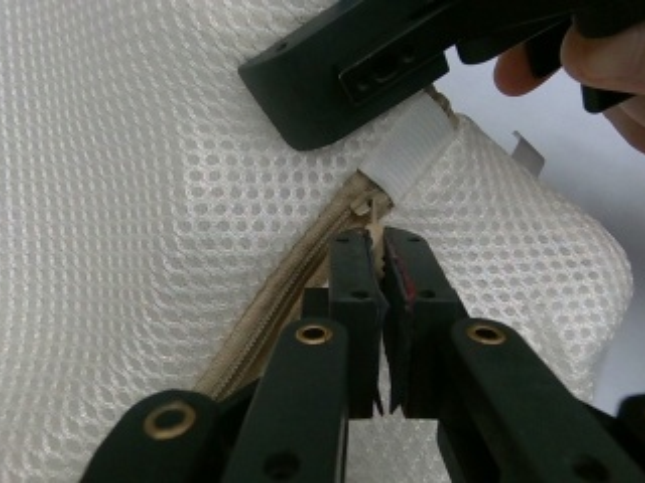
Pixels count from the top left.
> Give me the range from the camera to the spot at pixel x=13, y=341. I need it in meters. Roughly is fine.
0.13 meters
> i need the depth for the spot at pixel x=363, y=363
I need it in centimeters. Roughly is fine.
8 centimeters
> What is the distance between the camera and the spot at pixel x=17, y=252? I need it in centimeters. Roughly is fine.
14 centimeters
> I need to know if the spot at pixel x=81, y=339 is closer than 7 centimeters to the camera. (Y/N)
N
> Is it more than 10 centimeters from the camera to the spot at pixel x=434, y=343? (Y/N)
N
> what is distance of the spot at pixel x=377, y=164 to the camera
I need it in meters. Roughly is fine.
0.13 meters
